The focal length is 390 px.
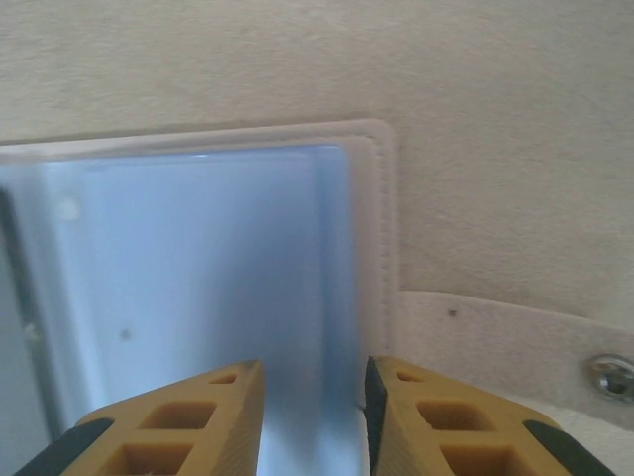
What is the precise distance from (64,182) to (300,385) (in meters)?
0.078

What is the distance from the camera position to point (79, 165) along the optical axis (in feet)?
0.306

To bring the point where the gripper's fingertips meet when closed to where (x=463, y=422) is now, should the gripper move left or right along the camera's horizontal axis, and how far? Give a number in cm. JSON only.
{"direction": "right", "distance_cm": 2.7}

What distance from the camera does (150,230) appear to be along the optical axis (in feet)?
0.311

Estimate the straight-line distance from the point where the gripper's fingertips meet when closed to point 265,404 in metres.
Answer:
0.021

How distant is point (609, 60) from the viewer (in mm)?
87

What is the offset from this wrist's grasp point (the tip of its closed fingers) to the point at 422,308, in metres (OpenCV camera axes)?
(0.027, -0.015, 0.005)

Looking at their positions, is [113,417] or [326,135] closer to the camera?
[113,417]

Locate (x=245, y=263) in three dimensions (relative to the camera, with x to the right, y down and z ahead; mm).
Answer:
(-17, 7, 95)

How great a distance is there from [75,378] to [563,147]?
0.448 ft

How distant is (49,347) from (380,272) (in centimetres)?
8.9

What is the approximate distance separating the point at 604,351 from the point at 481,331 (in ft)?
0.100

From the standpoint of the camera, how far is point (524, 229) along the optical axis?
0.095 meters

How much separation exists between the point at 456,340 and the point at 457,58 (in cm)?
6.8

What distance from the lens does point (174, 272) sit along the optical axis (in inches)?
3.80

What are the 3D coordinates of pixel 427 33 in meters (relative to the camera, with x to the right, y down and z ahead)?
(0.025, -0.046, 0.087)

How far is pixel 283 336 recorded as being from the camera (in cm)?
9.9

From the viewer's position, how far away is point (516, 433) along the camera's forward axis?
6.0 centimetres

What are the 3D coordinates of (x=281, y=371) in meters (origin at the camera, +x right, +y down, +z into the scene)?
(-0.009, 0.035, 0.102)

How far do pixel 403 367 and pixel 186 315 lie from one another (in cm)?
5.4

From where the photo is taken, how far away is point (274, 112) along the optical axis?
9.2 cm

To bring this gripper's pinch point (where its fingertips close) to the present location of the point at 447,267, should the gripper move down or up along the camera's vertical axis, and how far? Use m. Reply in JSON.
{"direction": "up", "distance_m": 0.026}

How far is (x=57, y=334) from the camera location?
0.331 feet
